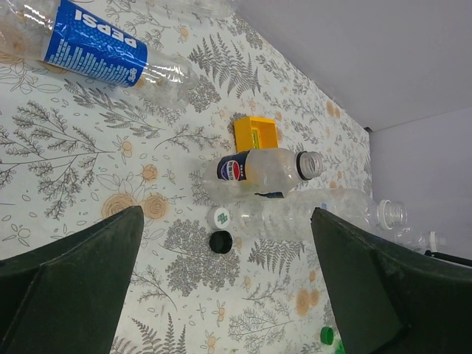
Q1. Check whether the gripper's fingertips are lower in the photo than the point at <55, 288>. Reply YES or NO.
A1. NO.

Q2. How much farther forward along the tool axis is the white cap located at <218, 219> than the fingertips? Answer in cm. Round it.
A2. 12 cm forward.

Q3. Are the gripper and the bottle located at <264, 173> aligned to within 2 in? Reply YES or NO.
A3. NO

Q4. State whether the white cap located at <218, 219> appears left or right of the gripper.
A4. Left, as far as I can tell.

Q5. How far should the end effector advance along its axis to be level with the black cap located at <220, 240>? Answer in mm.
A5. 102 mm from the fingertips.

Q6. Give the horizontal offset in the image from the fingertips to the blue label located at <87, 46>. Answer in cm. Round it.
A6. Around 12 cm to the left.

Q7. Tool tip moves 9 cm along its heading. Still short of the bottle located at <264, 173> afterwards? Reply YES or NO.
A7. YES

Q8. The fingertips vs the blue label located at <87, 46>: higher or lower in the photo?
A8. The fingertips are lower in the photo.

